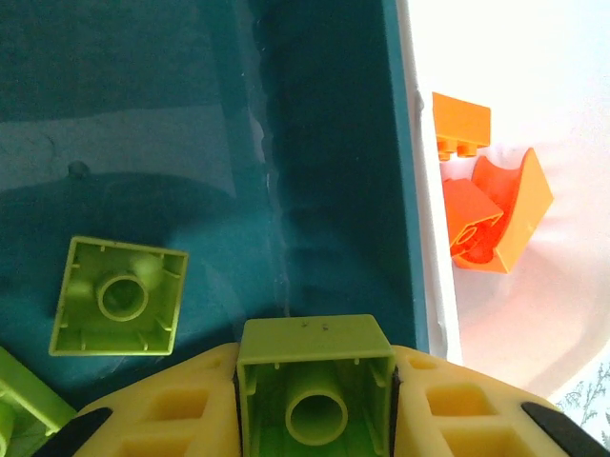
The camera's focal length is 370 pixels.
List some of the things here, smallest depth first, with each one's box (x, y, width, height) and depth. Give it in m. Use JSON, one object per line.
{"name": "teal plastic bin", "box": [0, 0, 428, 408], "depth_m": 0.151}
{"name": "orange toy block", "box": [433, 92, 58, 69], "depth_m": 0.173}
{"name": "orange toy block", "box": [443, 179, 60, 77], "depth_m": 0.185}
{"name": "orange toy block", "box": [454, 149, 100, 124], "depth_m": 0.203}
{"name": "white plastic container", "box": [409, 0, 201, 397], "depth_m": 0.224}

